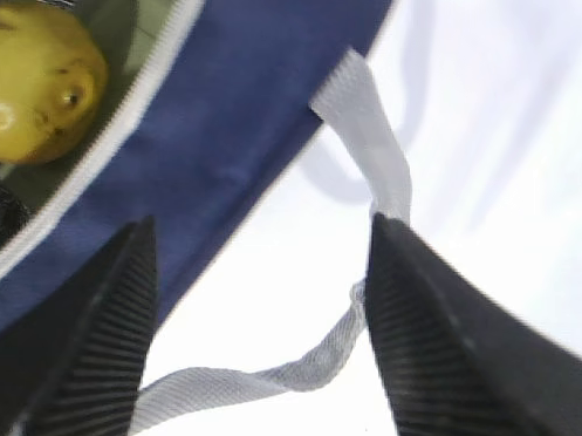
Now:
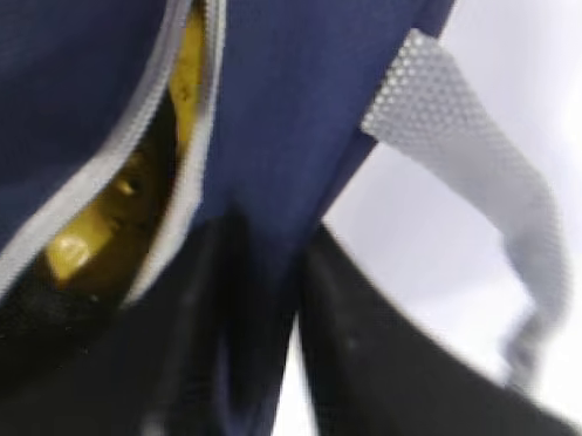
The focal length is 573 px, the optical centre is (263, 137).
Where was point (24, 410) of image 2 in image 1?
on the gripper
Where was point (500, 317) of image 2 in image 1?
out of view
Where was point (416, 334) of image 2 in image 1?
on the gripper
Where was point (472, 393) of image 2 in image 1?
on the gripper
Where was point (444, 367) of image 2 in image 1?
on the gripper
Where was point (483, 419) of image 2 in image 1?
on the gripper
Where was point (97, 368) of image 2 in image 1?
on the gripper
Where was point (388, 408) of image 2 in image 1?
on the gripper
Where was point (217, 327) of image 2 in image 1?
on the gripper
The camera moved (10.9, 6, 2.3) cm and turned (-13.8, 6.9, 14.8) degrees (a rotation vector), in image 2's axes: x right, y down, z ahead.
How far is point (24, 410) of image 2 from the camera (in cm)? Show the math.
Match in image 1: it moves with the camera, so can't triangulate
Depth by eye ≈ 6.1 cm
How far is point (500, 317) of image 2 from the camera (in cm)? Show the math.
Match in image 1: out of view, so can't triangulate
Depth by eye ≈ 32.0 cm
